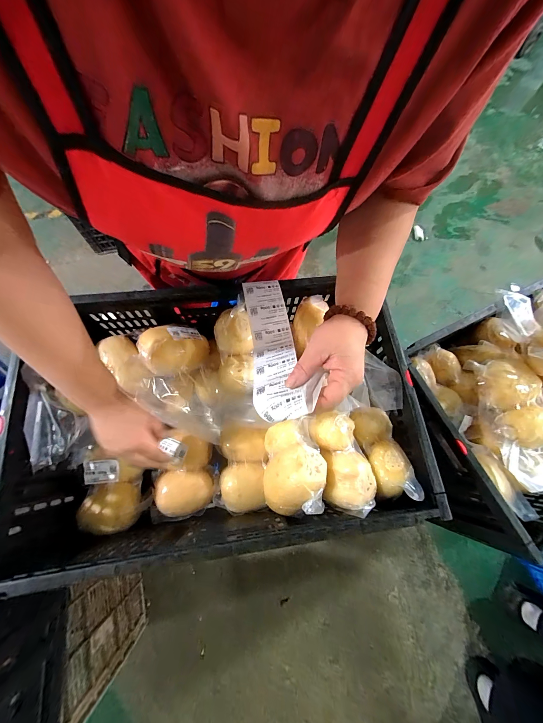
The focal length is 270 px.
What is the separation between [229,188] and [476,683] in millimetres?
1531

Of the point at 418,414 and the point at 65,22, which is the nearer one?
the point at 65,22

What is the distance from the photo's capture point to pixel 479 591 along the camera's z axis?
1.058 m

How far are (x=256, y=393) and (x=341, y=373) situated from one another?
0.341 ft

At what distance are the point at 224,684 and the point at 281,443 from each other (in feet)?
3.329

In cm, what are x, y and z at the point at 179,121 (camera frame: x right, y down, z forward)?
(-5.9, -15.3, 17.3)

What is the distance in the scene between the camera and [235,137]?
0.583ft

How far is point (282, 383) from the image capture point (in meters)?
0.323

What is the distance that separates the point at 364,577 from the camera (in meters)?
0.978

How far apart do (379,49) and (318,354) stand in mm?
224

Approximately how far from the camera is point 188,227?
0.234 meters

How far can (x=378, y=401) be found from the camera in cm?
45.8

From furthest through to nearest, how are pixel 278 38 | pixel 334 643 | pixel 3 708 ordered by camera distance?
pixel 334 643 → pixel 3 708 → pixel 278 38

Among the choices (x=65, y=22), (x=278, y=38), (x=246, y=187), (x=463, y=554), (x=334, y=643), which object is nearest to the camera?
(x=65, y=22)

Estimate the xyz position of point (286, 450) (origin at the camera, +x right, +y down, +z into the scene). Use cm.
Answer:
(2.4, 14.0, 42.9)

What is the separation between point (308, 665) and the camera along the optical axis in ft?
3.021

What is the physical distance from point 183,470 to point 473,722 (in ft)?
4.303

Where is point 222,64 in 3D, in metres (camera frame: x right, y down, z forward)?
(-0.027, -0.166, 0.152)

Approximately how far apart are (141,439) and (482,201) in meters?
2.255

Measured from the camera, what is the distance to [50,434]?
1.425 ft

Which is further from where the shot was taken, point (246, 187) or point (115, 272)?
point (115, 272)

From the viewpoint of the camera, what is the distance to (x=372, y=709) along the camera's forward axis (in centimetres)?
88.5

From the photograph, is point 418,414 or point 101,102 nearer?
point 101,102
